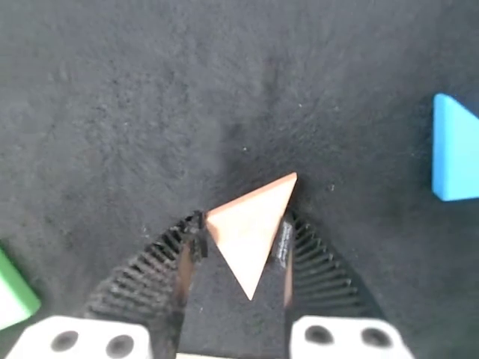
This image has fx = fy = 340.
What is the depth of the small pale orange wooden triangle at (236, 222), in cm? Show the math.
True size ≈ 2.6 cm
Opposite edges: (208, 212), (274, 236)
Size in the image = sqrt((274 - 208)^2 + (236 - 212)^2) = 70 px
Depth = focal length * true size / size in the image = 340 * 2.6 / 70 = 12.6 cm
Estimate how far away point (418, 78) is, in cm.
11.0
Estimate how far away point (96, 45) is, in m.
0.117
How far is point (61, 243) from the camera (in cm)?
14.6
